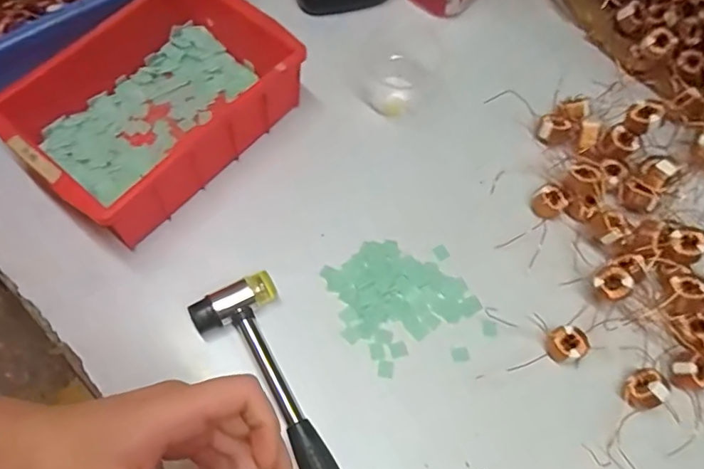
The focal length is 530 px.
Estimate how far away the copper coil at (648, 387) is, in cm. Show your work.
Opposite edges: (620, 391), (670, 391)
True span ≈ 3.3 cm
Apparent span = 670 − 620 = 50 px
Depth = focal length × true span ÷ apparent span = 530 × 3.3 ÷ 50 = 35.0 cm
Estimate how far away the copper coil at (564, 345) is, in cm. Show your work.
Opposite edges: (544, 345), (590, 345)
True span ≈ 3.2 cm
Apparent span = 590 − 544 = 46 px
Depth = focal length × true span ÷ apparent span = 530 × 3.2 ÷ 46 = 36.9 cm
